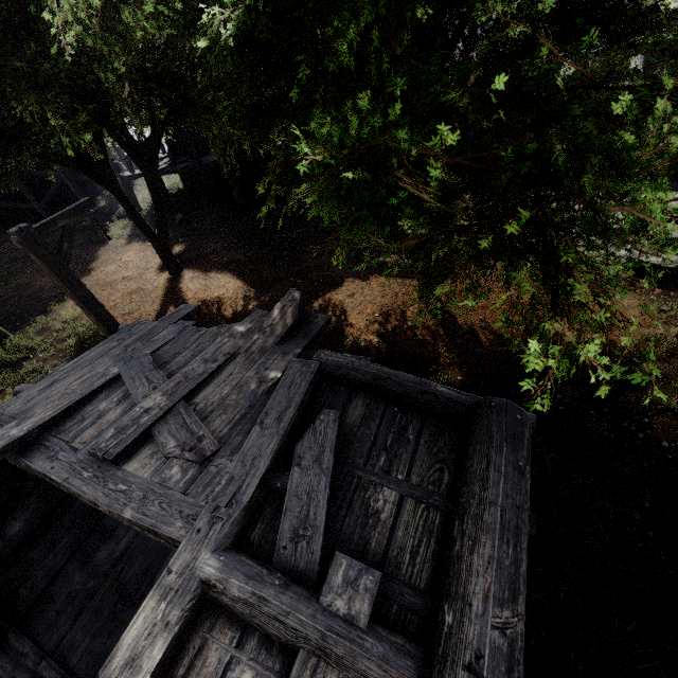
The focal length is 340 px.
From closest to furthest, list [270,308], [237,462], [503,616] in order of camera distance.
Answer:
[503,616] → [237,462] → [270,308]

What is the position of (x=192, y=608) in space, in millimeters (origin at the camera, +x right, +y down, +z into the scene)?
(-1112, 2043, 2568)

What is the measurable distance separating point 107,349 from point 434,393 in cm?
558

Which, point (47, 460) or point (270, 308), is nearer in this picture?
point (47, 460)

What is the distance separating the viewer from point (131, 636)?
98.3 inches

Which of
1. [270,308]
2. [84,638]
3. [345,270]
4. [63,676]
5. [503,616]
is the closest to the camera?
[503,616]

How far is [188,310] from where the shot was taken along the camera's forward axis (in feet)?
22.1

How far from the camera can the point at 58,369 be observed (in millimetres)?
5621

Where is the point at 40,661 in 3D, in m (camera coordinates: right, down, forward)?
(-4.52, 4.89, 5.14)

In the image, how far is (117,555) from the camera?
20.2ft

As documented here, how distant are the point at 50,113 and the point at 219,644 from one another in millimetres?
9250

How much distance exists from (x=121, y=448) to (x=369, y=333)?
22.1ft

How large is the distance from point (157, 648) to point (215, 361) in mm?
3152

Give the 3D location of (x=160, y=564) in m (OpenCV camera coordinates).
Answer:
(-3.09, 3.90, 5.87)

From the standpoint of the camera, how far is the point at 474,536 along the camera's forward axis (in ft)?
8.29

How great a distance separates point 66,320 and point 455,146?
14.9 metres

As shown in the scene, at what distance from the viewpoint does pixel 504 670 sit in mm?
2045

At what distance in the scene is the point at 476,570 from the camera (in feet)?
7.80

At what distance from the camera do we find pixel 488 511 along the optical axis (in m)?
2.61

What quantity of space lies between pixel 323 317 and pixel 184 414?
8.21 feet

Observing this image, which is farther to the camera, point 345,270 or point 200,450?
point 345,270

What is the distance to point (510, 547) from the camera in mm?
2461

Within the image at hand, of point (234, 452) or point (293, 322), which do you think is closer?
point (234, 452)
